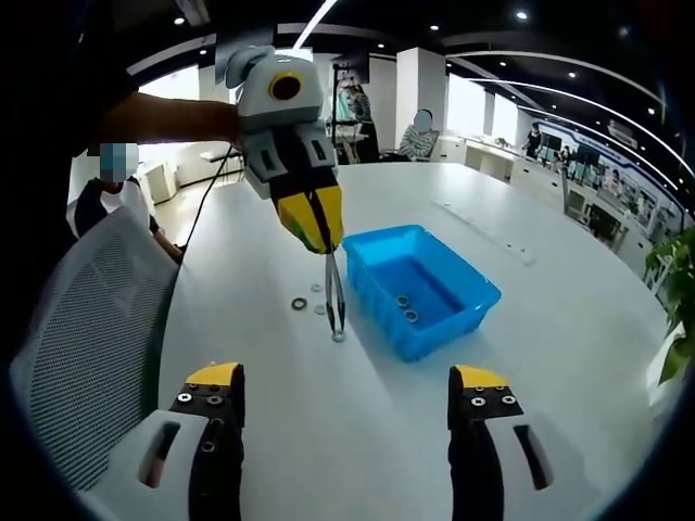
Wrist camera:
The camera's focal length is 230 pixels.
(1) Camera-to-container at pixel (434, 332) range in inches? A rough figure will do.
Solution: Somewhere near 7in.
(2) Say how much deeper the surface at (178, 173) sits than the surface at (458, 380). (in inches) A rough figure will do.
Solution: My estimate is 124in.
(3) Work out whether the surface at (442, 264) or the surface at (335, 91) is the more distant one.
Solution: That would be the surface at (335, 91).
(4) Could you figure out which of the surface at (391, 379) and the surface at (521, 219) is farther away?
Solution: The surface at (521, 219) sits farther back.
